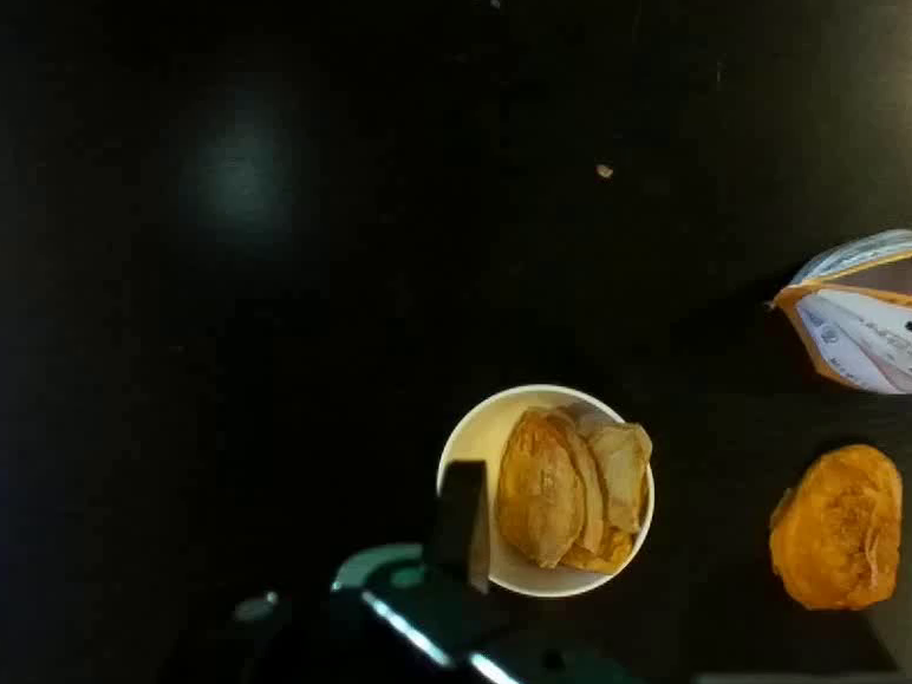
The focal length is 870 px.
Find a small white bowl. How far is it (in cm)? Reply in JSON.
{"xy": [570, 580], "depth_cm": 46.7}
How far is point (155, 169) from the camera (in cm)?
52.2
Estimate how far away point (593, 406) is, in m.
0.451
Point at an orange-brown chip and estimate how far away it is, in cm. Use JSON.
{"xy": [836, 518], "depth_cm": 49.2}
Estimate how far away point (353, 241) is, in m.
0.510
